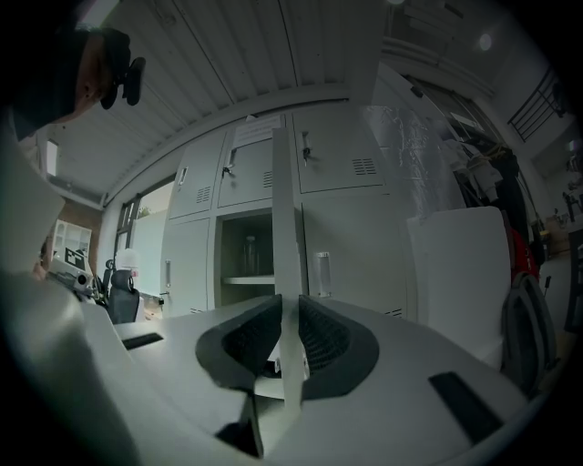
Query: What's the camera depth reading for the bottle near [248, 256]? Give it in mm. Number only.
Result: 620
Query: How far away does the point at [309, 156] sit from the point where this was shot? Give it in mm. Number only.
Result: 424
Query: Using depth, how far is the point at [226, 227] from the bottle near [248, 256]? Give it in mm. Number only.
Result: 191
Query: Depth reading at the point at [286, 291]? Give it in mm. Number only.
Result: 110
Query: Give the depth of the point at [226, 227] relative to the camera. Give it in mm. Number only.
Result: 486
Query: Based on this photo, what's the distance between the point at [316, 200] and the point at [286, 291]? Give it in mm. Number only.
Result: 308
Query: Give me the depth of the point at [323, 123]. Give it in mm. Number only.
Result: 453
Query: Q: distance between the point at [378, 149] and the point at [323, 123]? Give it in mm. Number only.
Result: 233
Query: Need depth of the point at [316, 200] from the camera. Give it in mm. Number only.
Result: 377
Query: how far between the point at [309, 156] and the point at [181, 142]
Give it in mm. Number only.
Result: 1970
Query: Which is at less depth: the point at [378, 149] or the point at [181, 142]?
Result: point at [378, 149]
